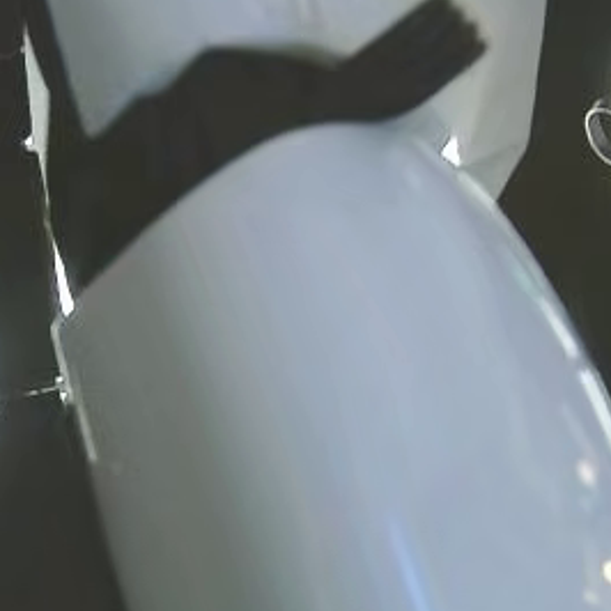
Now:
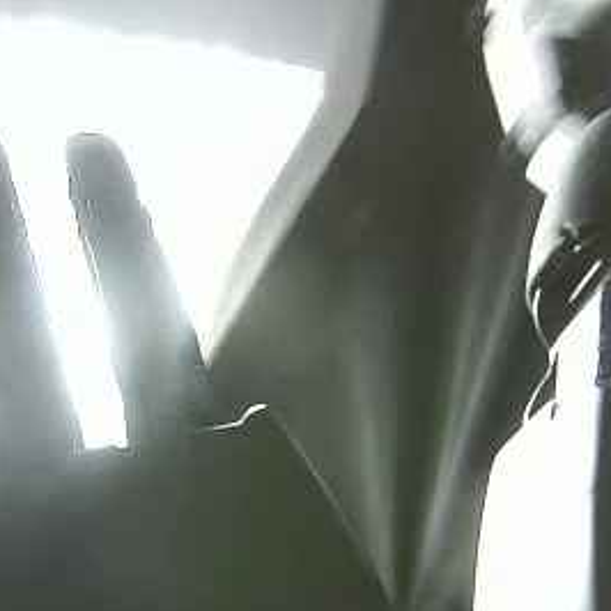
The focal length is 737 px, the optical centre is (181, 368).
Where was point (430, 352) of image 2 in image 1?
out of view
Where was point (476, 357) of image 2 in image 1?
out of view
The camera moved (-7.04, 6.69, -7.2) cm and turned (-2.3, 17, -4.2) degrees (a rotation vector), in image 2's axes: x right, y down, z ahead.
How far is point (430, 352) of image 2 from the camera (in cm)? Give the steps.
In image 1: out of view, so can't triangulate
Estimated depth ≈ 86.3 cm
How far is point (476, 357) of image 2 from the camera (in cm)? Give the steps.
In image 1: out of view, so can't triangulate
Estimated depth ≈ 86.3 cm
